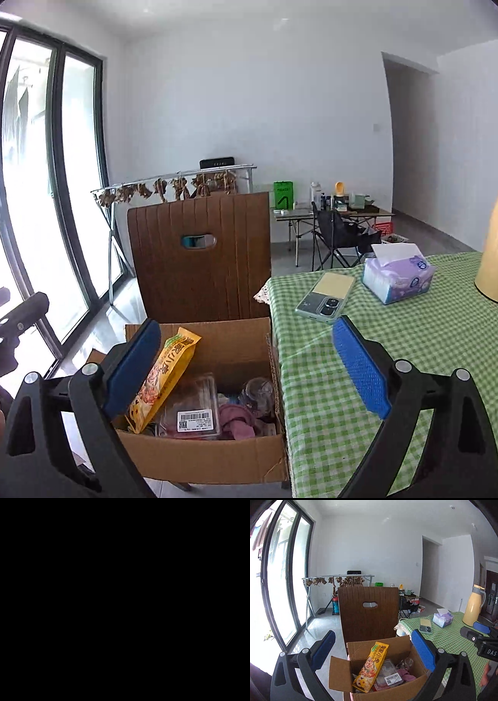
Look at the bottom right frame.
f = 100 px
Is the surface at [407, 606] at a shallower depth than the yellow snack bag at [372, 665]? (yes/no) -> no
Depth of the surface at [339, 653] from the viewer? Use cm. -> Roughly 110.3cm from the viewpoint.
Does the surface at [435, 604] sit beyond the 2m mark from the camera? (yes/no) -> yes
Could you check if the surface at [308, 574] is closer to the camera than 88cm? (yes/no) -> no
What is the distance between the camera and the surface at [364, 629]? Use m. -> 0.606m, roughly.
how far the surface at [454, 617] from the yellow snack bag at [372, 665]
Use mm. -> The distance is about 725mm.
